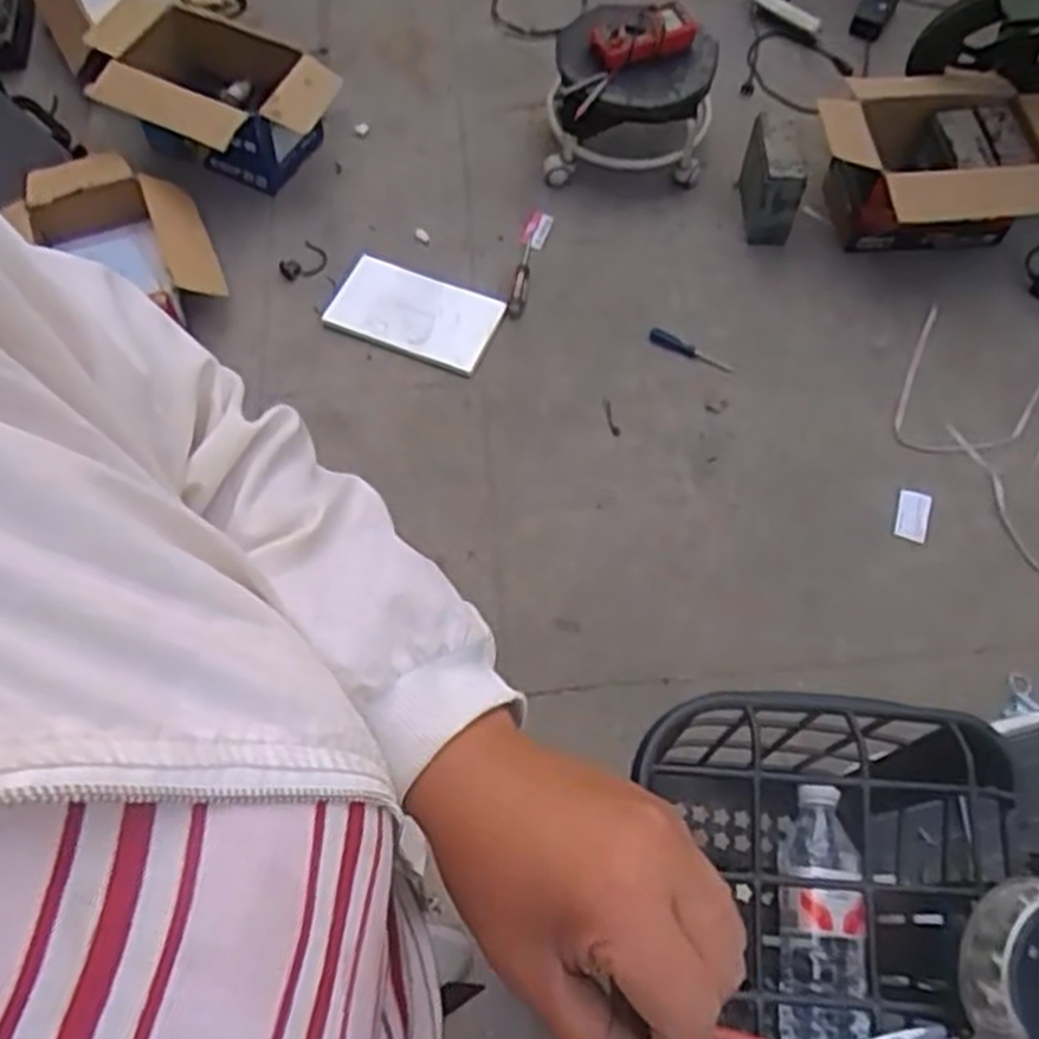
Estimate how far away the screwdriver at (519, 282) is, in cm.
174.9
